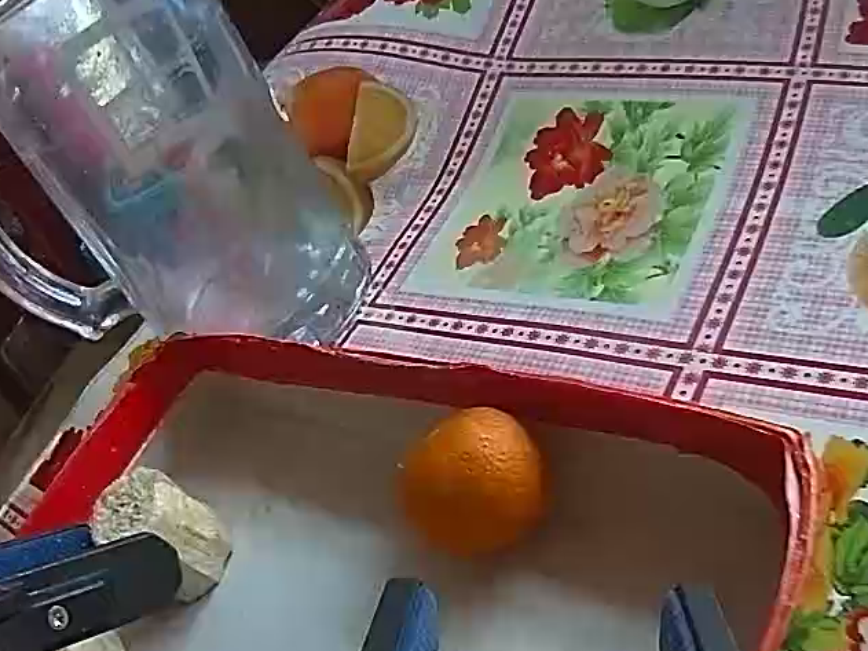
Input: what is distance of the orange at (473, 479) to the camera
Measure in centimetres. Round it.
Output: Somewhere near 18 cm.
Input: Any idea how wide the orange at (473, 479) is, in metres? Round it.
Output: About 0.03 m.
